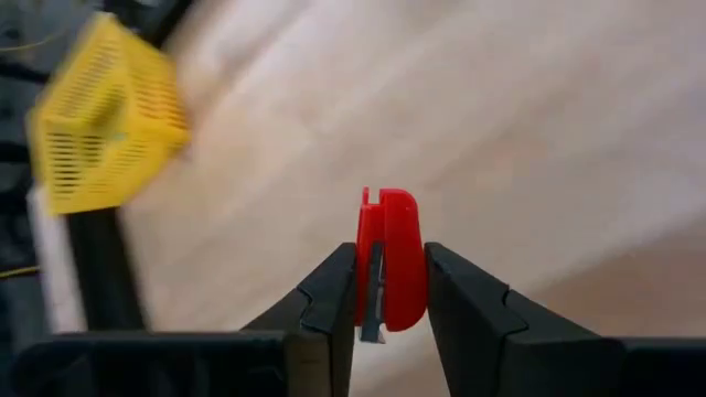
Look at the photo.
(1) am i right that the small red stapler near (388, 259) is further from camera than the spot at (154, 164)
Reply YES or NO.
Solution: NO
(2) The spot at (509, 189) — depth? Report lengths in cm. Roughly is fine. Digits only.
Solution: 16
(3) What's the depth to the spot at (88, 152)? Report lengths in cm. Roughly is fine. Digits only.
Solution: 35
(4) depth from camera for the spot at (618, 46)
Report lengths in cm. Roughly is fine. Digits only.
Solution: 15
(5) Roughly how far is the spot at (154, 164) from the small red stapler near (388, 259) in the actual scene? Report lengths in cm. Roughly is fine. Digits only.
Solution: 28
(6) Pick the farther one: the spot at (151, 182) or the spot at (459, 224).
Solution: spot at (151, 182)
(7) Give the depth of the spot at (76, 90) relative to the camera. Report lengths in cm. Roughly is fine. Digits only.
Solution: 33
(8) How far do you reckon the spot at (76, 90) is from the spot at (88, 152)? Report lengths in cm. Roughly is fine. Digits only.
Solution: 6
